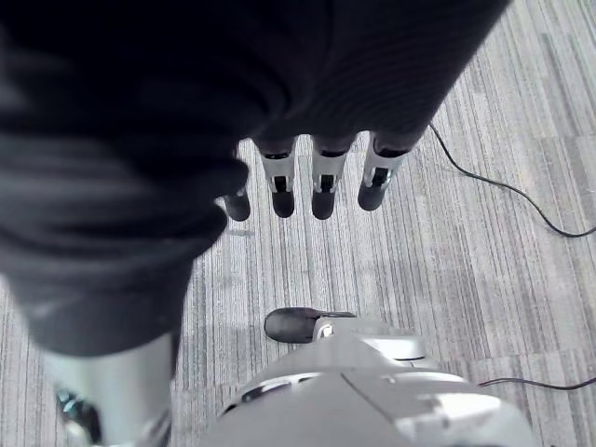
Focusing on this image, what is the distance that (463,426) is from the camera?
178mm

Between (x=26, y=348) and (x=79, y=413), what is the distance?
2.327 ft

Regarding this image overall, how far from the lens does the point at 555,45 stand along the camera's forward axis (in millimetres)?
748

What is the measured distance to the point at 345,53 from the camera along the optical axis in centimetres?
6.2

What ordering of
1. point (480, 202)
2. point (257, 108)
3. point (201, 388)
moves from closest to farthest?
point (257, 108) → point (201, 388) → point (480, 202)

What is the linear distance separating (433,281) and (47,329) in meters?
0.673

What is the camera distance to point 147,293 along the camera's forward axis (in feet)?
0.210

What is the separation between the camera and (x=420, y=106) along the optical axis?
0.085m

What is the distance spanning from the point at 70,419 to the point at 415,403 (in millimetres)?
186

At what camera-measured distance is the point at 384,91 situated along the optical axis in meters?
0.075

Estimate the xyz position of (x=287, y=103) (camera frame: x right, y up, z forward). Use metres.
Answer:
(0.001, 0.034, 0.074)

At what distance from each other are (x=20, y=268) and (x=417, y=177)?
72.3 cm

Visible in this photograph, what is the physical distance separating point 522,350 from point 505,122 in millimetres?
518

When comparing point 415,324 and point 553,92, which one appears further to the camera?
point 553,92

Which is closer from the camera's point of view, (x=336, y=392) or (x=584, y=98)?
(x=336, y=392)

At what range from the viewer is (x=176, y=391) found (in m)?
0.565

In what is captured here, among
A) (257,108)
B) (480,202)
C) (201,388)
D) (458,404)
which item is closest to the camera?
(257,108)

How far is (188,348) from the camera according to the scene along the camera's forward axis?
1.894ft

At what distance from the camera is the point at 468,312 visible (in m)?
0.610

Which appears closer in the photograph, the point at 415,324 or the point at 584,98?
the point at 415,324

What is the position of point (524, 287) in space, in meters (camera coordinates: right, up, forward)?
(0.505, -0.104, 0.620)

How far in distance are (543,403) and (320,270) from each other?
19.93 inches

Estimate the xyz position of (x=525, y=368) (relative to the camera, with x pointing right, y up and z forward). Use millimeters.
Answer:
(480, -261, 585)
